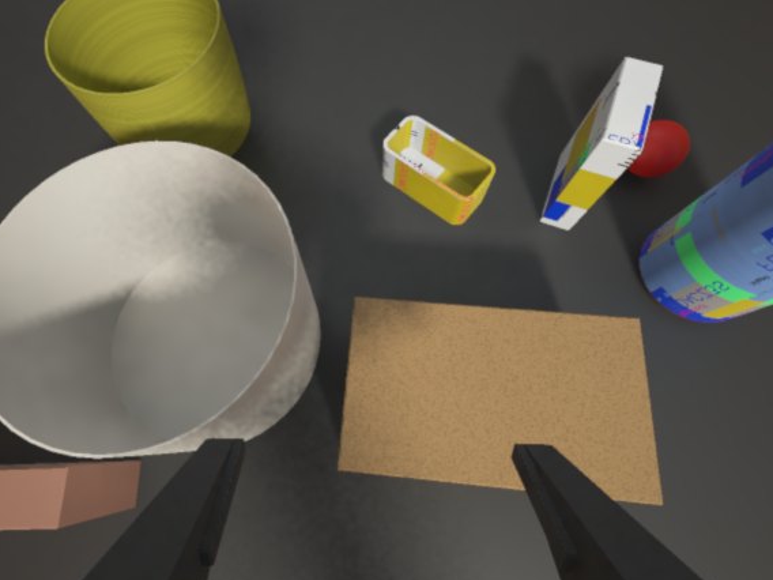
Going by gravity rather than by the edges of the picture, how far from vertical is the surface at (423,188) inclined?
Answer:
0°
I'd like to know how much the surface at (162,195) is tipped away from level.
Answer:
89°
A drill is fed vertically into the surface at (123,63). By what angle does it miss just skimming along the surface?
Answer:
3°
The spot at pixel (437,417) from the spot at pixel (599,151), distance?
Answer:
15.5 centimetres
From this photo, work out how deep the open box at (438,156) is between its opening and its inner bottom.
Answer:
2.8 centimetres
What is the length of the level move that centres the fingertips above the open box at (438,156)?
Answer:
17.7 centimetres
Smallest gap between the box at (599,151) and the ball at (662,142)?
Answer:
1.7 centimetres
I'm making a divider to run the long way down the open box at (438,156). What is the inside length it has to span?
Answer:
6.5 centimetres
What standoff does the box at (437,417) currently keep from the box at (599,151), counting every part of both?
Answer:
7.9 centimetres
